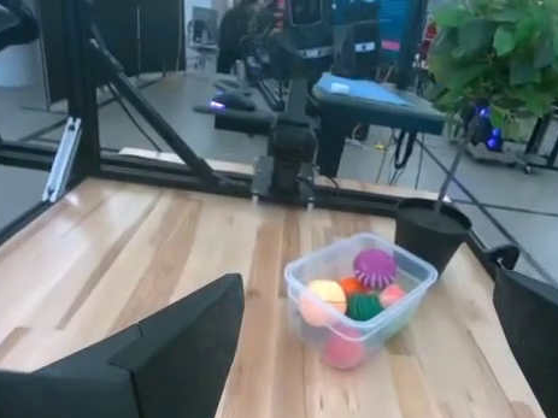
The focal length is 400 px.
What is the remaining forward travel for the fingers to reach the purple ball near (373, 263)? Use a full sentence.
The along-axis distance from the fingertips to the purple ball near (373, 263) works out to 35.0 cm.
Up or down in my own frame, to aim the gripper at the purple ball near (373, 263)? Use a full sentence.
In the gripper frame, pointing straight at the purple ball near (373, 263) requires the gripper to move down.
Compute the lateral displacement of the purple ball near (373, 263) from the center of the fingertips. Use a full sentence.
Compared with the fingertips, the purple ball near (373, 263) sits off to the side by 4.0 cm right.
